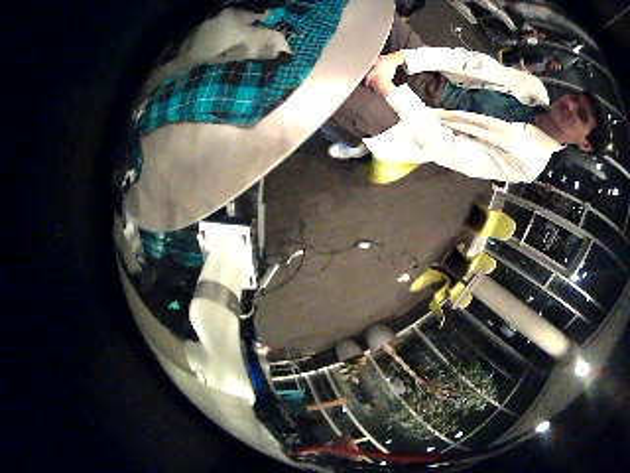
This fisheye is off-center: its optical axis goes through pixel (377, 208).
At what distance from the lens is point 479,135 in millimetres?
374

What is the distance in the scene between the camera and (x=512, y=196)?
7.941ft

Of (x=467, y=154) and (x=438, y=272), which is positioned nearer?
(x=467, y=154)

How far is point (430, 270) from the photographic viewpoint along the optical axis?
2.290 m

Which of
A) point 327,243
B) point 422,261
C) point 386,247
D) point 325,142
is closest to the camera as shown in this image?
point 325,142

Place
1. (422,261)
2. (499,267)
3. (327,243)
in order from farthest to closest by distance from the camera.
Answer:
(499,267) → (422,261) → (327,243)

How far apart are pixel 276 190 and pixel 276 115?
0.846 m

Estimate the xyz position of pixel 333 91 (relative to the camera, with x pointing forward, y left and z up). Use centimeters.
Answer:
(19.8, 7.4, 19.3)

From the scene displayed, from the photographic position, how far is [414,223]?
1647 millimetres

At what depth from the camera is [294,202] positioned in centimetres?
93.3

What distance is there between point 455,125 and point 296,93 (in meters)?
0.460

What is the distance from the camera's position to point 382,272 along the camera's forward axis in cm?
170.7

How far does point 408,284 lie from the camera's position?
86.03 inches

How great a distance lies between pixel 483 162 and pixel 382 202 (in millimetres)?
949

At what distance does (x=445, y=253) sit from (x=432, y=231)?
2.849 feet

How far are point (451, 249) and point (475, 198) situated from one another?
101.7 centimetres

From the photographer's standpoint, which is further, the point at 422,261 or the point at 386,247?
the point at 422,261

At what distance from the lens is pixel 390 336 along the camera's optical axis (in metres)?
2.088

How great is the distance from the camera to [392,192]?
1326 millimetres

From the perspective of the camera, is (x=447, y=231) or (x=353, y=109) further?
(x=447, y=231)

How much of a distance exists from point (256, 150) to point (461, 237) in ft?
9.932

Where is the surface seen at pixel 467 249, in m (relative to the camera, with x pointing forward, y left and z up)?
(3.039, -2.070, -0.950)

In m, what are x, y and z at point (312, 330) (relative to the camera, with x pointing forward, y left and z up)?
(1.519, 0.892, -1.640)
